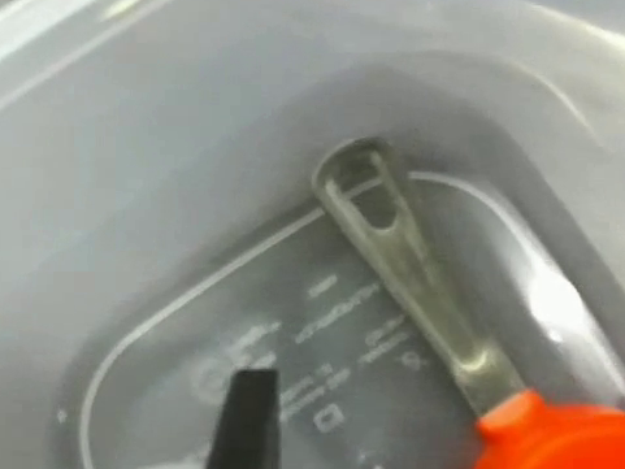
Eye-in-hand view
Estimate how far from the lens the spot at (338, 222) is.
A) 12.2 cm
B) 36.0 cm
C) 21.0 cm
C)
Tell me the distance from the viewpoint to the spot at (504, 270).
A) 21.1 cm
B) 13.1 cm
C) 34.1 cm
D) 55.0 cm
A)
What distance is the spot at (172, 187) from the camera at?
A) 11.6 cm
B) 21.4 cm
B)
How far is the spot at (597, 109) from me, looking through this camera?
A) 21.1 cm
B) 10.0 cm
A)
How far is the spot at (487, 57) from where the picture was taken?
A) 21.4 cm
B) 10.8 cm
A)
What distance separates the spot at (172, 187) from the spot at (504, 270)?
A) 15.3 cm
B) 5.4 cm
C) 7.6 cm
D) 10.8 cm
C)
